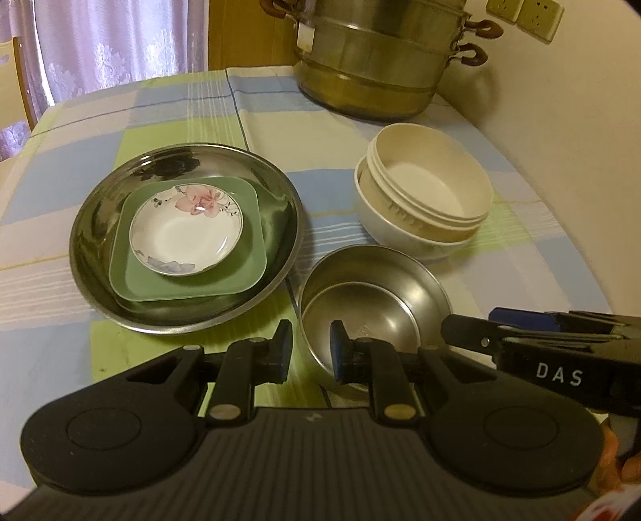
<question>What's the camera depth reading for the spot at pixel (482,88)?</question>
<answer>19 inches.</answer>
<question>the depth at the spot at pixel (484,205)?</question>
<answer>9 inches.</answer>
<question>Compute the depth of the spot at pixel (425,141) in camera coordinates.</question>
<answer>11 inches.</answer>
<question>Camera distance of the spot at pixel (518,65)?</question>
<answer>15 inches.</answer>
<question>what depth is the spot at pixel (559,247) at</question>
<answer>14 inches.</answer>
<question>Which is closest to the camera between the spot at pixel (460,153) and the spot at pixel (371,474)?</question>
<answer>The spot at pixel (371,474).</answer>
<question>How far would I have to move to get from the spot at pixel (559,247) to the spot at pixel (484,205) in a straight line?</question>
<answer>10 inches.</answer>
